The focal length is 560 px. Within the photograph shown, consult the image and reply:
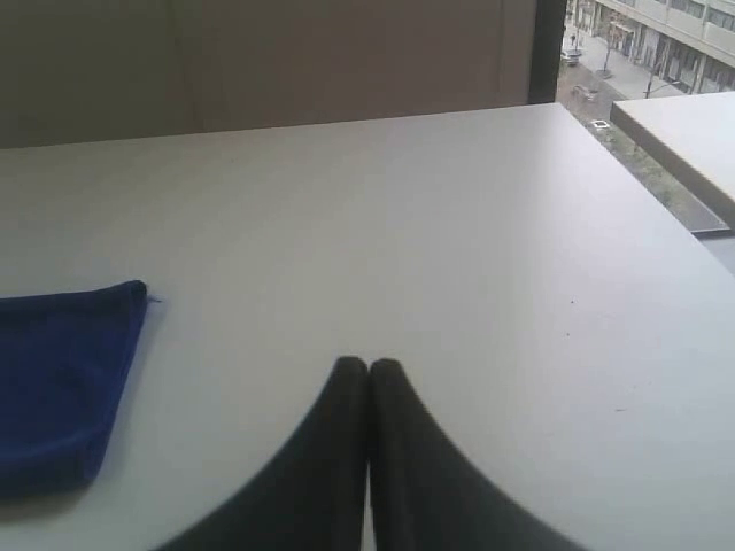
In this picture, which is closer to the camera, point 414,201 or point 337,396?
point 337,396

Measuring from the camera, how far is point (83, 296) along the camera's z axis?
0.414 m

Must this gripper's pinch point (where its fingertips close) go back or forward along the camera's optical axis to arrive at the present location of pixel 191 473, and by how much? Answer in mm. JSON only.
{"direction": "forward", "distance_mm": 178}

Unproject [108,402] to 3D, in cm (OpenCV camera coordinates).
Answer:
(-15.1, 8.9, 33.5)

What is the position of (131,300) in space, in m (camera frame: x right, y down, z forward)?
(-0.168, 0.036, 0.407)

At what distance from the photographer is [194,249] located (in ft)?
1.606

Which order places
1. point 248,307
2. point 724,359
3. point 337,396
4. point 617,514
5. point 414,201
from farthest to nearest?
point 414,201 → point 248,307 → point 724,359 → point 617,514 → point 337,396

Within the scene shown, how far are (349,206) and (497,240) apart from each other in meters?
0.147

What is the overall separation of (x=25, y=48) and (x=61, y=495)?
65.2 cm

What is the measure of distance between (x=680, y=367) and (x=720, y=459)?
0.208 ft

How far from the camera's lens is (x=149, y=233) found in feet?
1.705

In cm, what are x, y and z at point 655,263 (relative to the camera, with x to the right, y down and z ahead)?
(21.2, 1.0, 41.8)

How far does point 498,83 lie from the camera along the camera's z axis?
0.830 metres

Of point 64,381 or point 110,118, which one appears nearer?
point 64,381

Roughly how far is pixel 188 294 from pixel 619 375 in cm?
30.3

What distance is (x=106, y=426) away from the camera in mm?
319

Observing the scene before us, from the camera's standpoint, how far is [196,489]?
0.950 ft

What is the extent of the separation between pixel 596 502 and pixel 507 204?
29.1 cm

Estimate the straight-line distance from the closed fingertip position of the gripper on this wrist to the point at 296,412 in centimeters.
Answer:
21.9

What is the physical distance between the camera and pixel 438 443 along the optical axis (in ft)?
0.277

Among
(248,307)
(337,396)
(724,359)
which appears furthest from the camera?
(248,307)

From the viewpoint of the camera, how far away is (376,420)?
93 millimetres

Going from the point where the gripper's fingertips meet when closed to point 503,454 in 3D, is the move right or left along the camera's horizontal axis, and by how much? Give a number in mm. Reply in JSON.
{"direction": "right", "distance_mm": 71}

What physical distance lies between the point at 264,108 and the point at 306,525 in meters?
0.792

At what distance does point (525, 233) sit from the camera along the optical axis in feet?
1.534

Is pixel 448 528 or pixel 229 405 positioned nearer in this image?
pixel 448 528

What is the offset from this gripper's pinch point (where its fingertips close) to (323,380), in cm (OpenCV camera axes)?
(-2.6, 4.8, 22.6)
